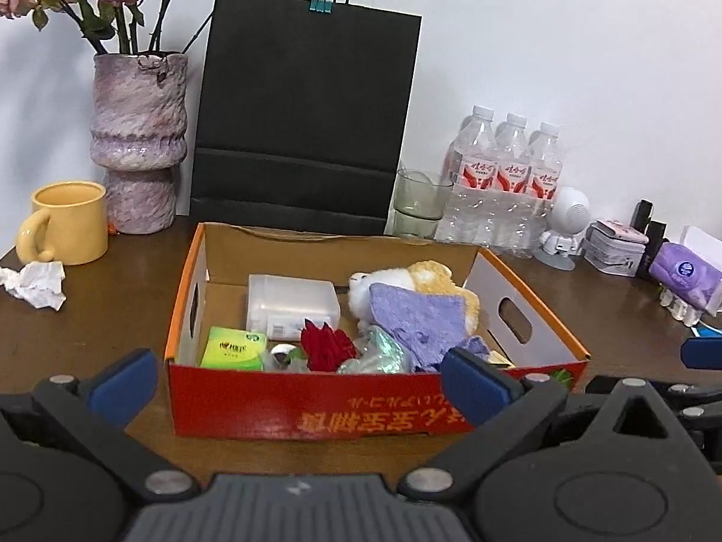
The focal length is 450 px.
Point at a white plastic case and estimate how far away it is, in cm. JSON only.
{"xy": [291, 302], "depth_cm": 40.1}
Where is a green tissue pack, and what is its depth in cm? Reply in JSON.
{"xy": [234, 348], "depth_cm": 35.8}
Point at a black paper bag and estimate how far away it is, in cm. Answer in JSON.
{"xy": [303, 111], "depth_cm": 52.7}
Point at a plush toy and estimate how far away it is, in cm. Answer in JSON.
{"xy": [434, 282], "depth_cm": 44.2}
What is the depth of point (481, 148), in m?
0.625
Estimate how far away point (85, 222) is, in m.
0.475
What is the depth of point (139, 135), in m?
0.512
